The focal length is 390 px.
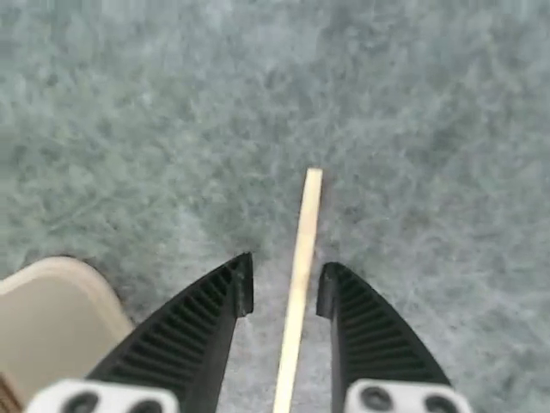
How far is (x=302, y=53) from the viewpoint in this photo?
0.107 m

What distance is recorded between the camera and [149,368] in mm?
84

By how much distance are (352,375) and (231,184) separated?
6.4 centimetres

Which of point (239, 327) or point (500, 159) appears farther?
point (239, 327)

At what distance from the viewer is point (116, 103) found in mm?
120

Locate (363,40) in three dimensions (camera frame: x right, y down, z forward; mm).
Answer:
(24, -43, 104)

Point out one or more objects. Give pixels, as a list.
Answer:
- basket [51, 319]

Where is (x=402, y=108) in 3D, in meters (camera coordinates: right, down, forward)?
(0.036, -0.025, 0.107)

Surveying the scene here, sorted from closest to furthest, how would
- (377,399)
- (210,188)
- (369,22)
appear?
(377,399) → (369,22) → (210,188)

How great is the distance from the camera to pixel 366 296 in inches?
4.09

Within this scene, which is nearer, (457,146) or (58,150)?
(457,146)

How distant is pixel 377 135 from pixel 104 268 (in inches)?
4.03

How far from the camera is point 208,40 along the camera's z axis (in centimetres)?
11.0

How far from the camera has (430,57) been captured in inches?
4.04

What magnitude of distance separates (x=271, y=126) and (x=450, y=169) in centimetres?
5.2

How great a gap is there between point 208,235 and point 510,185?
0.090m

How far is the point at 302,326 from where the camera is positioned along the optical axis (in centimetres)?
13.2

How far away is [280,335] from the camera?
135 millimetres
